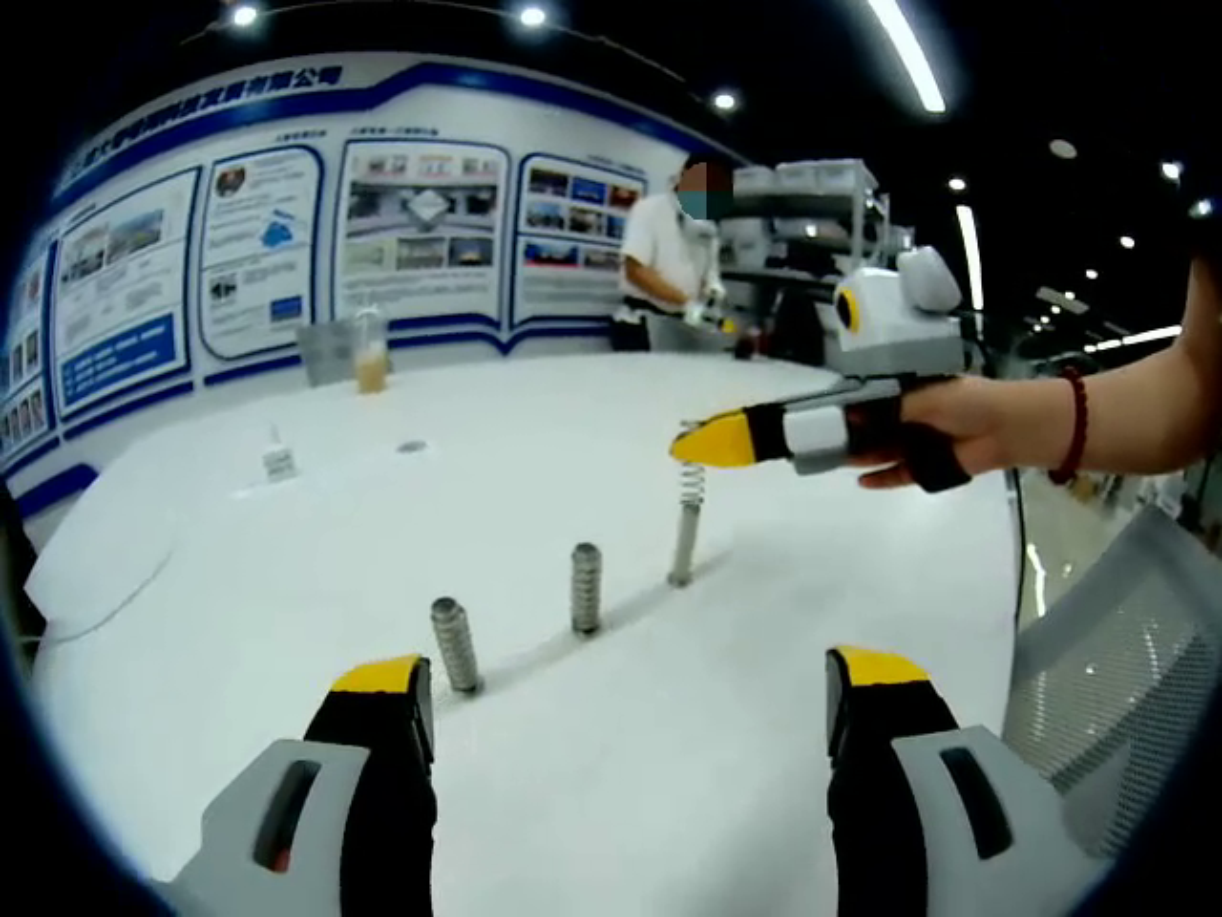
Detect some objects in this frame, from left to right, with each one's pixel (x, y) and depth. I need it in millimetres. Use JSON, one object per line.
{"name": "gray mesh chair", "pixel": [327, 350], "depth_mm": 1226}
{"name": "metal spring", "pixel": [449, 621], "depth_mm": 148}
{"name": "metal spring", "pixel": [587, 556], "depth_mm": 194}
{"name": "gray mesh chair", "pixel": [665, 333], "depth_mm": 1494}
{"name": "white storage bin", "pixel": [732, 230], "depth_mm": 2466}
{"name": "white storage bin", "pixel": [747, 178], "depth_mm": 2090}
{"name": "white storage bin", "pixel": [747, 253], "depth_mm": 2352}
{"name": "white storage bin", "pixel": [806, 176], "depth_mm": 1784}

